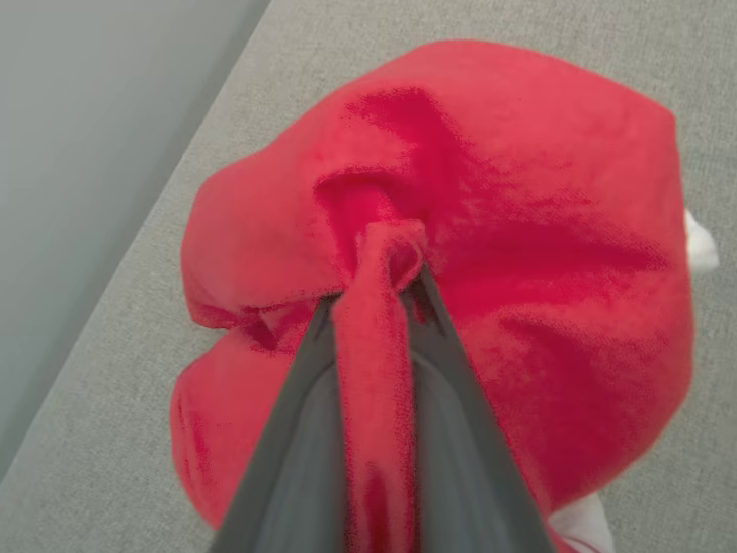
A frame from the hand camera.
(1) Please tell me the depth of the spot at x=123, y=443 as seen from the camera.
[A] 50.4 cm
[B] 27.0 cm
Solution: B
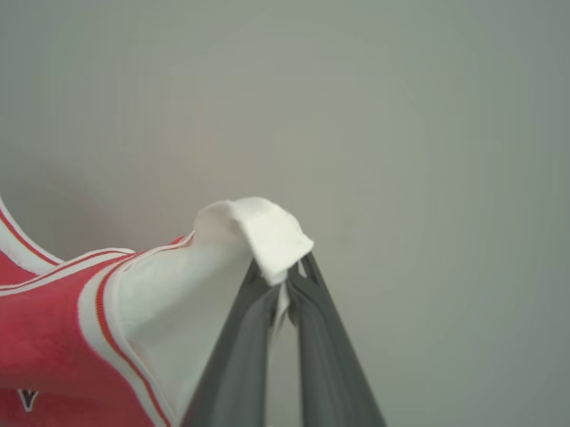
(2) Please tell me the depth of the spot at x=105, y=24 as seen from the camera.
[A] 26.3 cm
[B] 12.3 cm
[C] 2.7 cm
[D] 5.8 cm
Solution: A
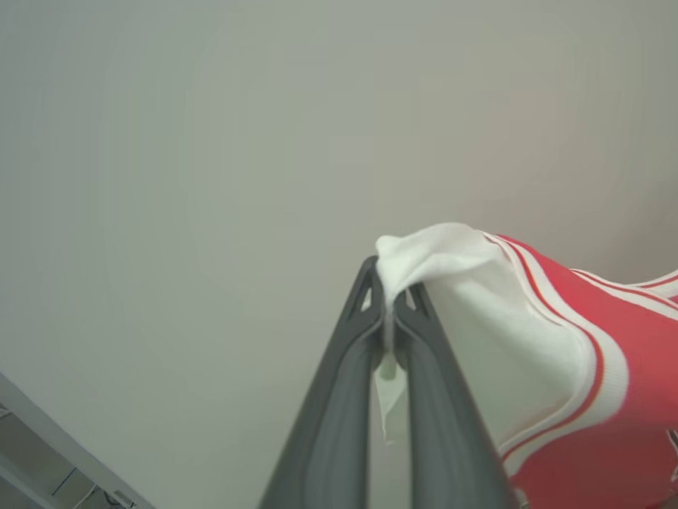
(3) Please tell me the depth of the spot at x=338, y=85 as seen from the camera.
[A] 7.3 cm
[B] 30.3 cm
[C] 14.9 cm
[D] 61.6 cm
Solution: B
